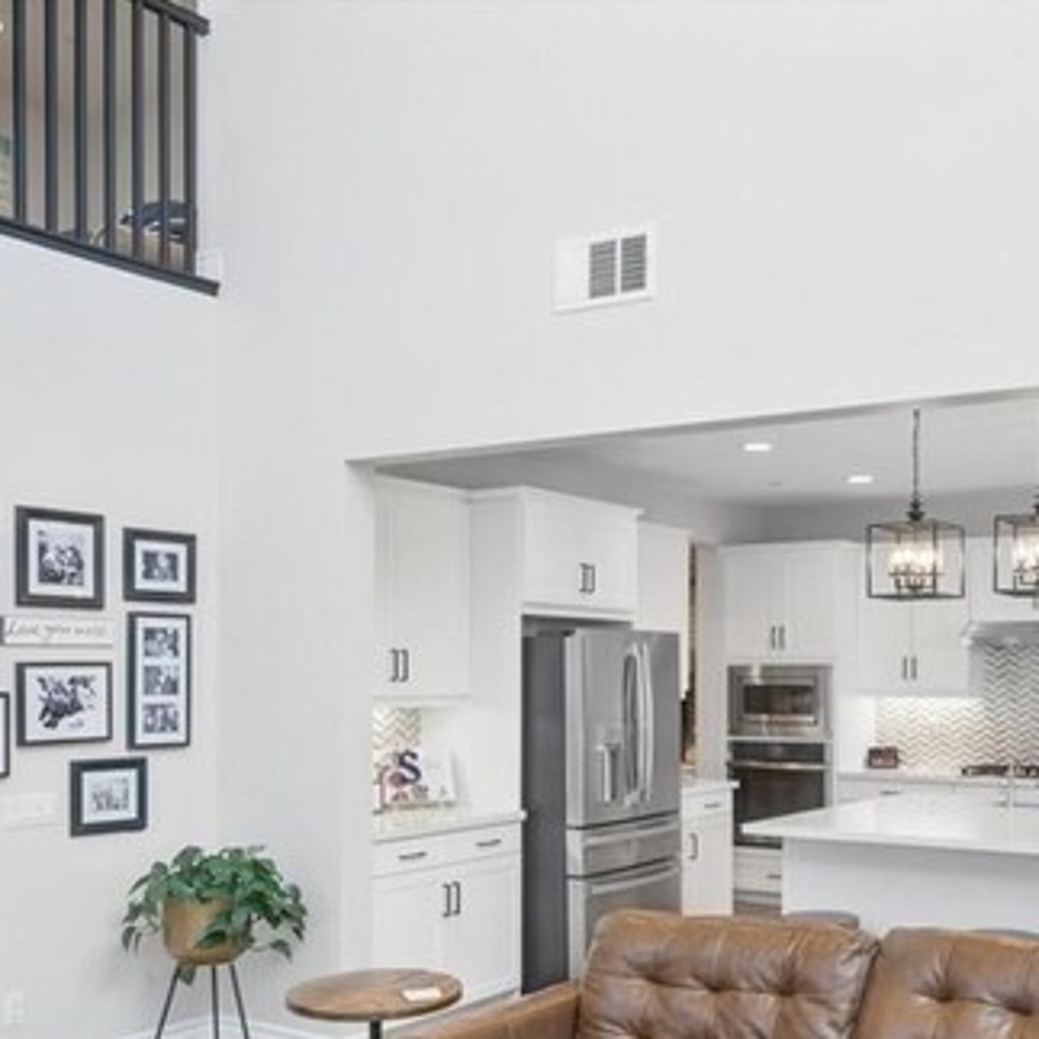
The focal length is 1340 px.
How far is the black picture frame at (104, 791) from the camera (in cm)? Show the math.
Edge pixels: (109, 758), (109, 834)
Real span ≈ 27.9 cm
Span in pixels = 834 − 758 = 76 px
Distance from the camera = focal length × real span ÷ span in pixels = 1340 × 27.9 ÷ 76 = 491.9 cm
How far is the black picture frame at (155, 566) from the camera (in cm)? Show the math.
Edge pixels: (160, 530), (160, 603)
Real span ≈ 28.1 cm
Span in pixels = 603 − 530 = 73 px
Distance from the camera = focal length × real span ÷ span in pixels = 1340 × 28.1 ÷ 73 = 515.8 cm
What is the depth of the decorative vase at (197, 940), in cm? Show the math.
Edge pixels: (163, 943), (248, 943)
Real span ≈ 30.4 cm
Span in pixels = 248 − 163 = 85 px
Distance from the camera = focal length × real span ÷ span in pixels = 1340 × 30.4 ÷ 85 = 479.2 cm
